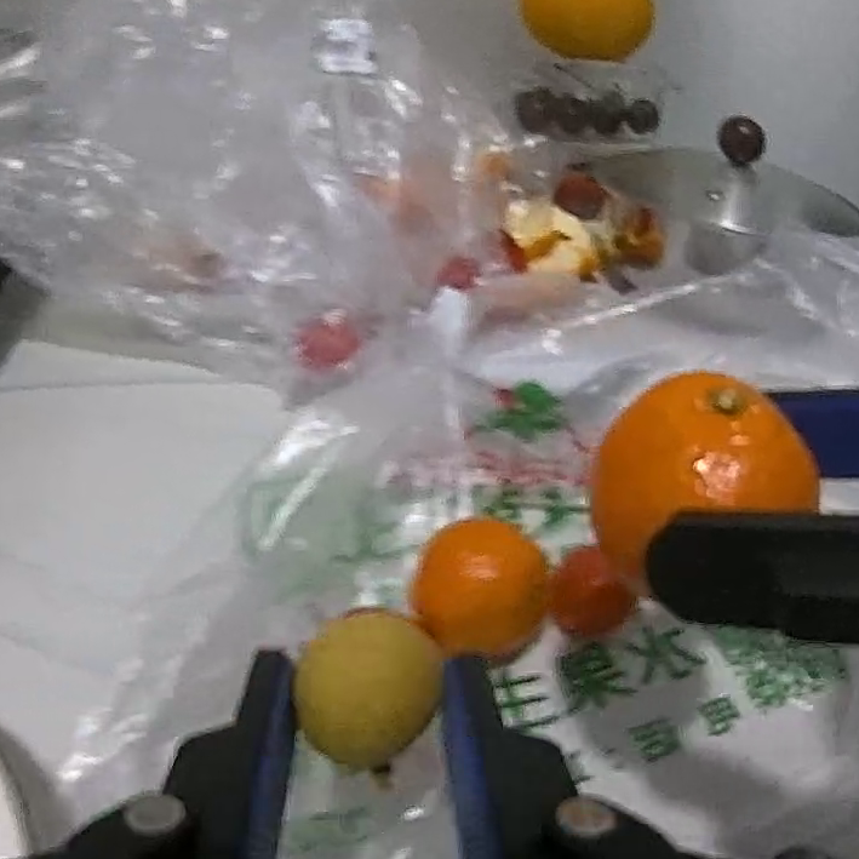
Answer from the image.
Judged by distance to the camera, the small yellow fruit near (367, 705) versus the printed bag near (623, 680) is closer.
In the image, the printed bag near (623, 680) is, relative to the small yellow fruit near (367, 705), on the right.
